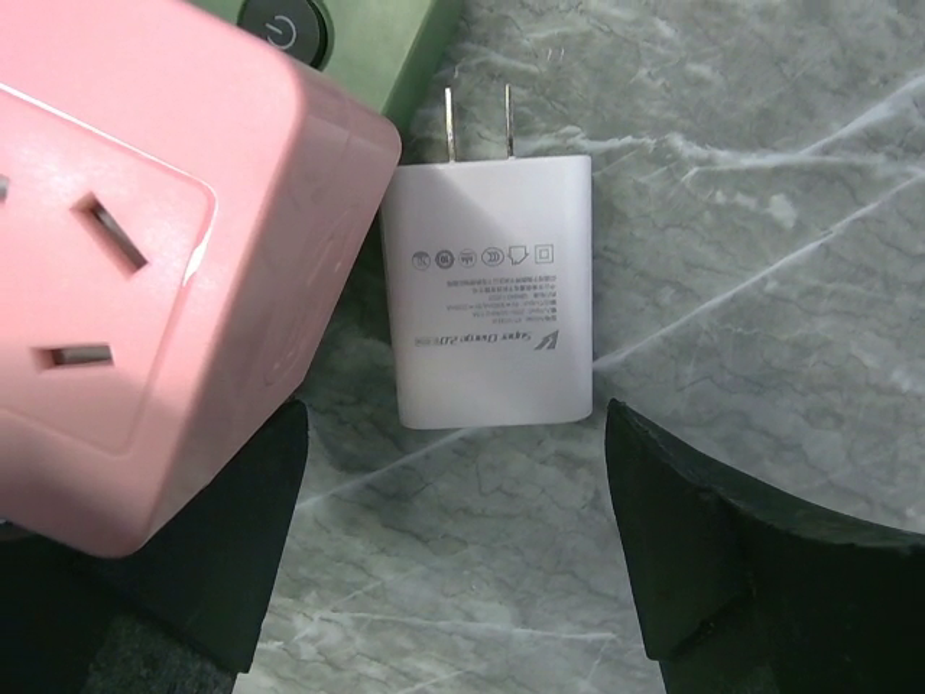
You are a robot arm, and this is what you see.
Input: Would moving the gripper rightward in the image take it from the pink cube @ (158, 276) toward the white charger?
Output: yes
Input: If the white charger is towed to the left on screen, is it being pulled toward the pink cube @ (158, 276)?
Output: yes
